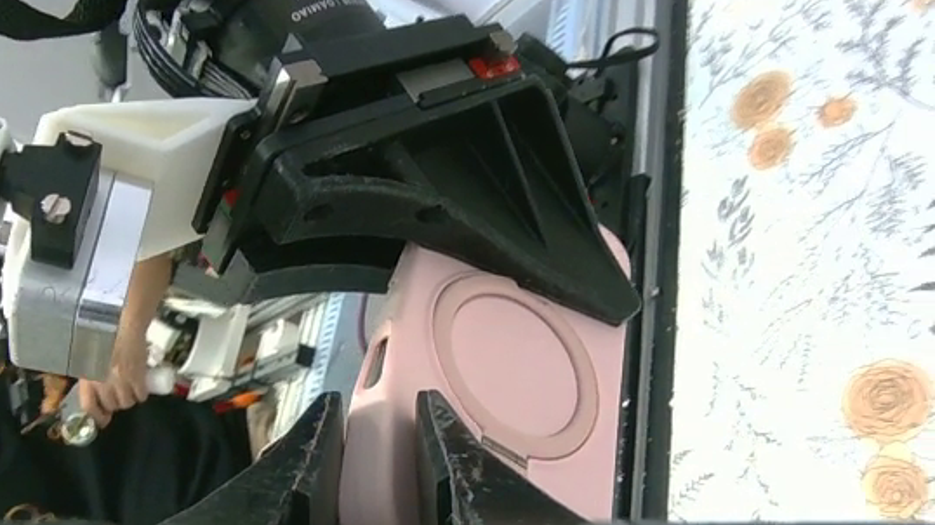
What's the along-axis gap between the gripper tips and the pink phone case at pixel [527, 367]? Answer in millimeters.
about 29 mm
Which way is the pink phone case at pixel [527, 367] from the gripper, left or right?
right
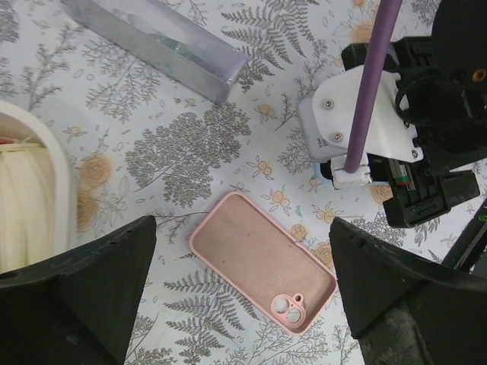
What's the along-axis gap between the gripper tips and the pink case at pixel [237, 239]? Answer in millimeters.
about 70 mm
